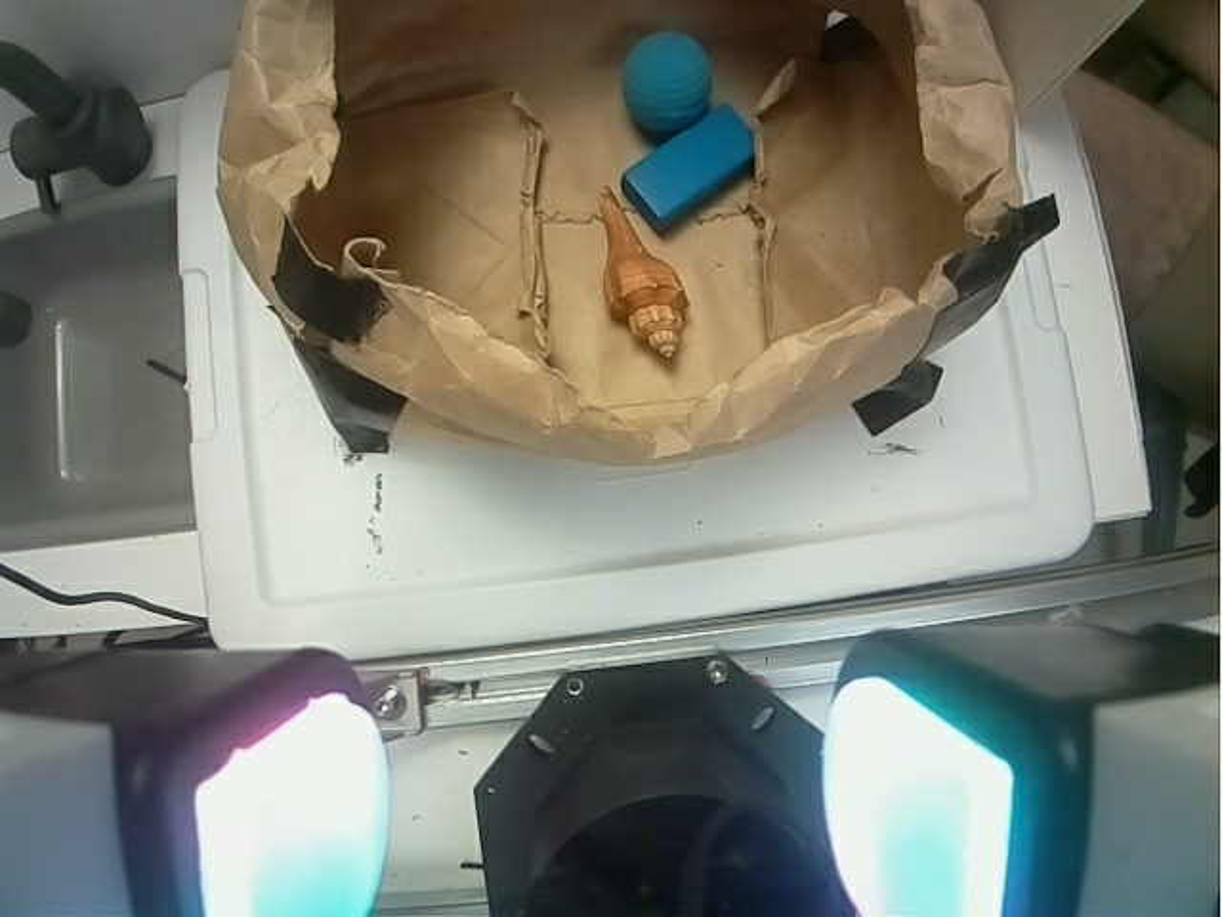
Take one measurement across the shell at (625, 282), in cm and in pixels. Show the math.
Real size ~ 2.8 cm
Edges: (606, 298), (657, 258)
Apparent size = sqrt((657 - 606)**2 + (298 - 258)**2) = 65 px
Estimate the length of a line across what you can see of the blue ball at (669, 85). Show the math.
Real size ~ 3.9 cm
Edges: (623, 85), (711, 85)
Apparent size = 711 - 623 = 88 px
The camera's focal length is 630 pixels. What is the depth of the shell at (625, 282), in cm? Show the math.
Depth = focal length * real size / apparent size = 630 * 2.8 / 65 = 27.1 cm
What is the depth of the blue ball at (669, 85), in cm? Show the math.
Depth = focal length * real size / apparent size = 630 * 3.9 / 88 = 27.9 cm
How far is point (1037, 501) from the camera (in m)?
0.281
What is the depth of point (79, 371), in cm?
38.1
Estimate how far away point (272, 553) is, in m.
0.287
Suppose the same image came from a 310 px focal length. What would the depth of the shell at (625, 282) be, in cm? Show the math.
Depth = focal length * real size / apparent size = 310 * 2.8 / 65 = 13.4 cm
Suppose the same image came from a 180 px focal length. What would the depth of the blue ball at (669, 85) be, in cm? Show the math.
Depth = focal length * real size / apparent size = 180 * 3.9 / 88 = 8.0 cm
